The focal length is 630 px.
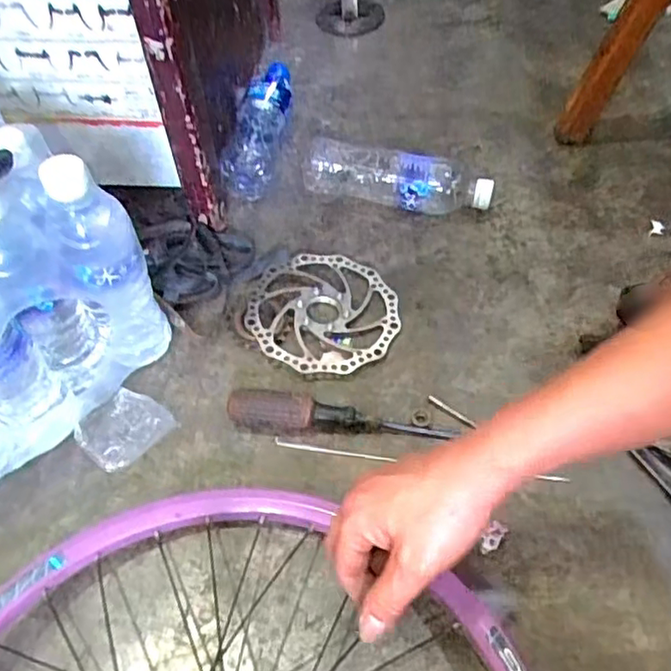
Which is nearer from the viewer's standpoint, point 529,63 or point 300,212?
point 300,212

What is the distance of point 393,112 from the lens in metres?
0.852

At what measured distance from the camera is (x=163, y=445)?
1.841ft

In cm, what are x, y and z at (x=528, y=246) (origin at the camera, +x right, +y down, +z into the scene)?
(21.4, -9.9, 69.8)

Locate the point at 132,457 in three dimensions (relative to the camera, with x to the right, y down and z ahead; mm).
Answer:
(-177, 107, 552)

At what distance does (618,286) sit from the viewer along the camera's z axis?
66.7 centimetres

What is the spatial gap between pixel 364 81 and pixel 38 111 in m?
0.422

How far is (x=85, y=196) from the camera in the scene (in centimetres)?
47.7

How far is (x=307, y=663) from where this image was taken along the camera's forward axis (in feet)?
1.501

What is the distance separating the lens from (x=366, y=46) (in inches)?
36.47

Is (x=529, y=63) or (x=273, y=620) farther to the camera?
(x=529, y=63)

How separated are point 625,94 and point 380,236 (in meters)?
0.389

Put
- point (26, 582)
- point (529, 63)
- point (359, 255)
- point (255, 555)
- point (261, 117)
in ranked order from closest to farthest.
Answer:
point (26, 582), point (255, 555), point (359, 255), point (261, 117), point (529, 63)

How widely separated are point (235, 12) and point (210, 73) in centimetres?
15.6

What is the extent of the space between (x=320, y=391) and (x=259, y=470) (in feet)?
0.295

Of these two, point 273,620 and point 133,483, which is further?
point 133,483

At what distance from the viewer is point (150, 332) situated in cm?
59.4

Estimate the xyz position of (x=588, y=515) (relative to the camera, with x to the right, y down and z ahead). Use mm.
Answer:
(207, 147, 515)

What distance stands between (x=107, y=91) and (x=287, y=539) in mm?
471

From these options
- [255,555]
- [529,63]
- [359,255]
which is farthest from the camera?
[529,63]

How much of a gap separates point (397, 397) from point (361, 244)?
0.196 metres

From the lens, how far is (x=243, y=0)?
85.5 cm

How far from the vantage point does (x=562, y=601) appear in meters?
0.476
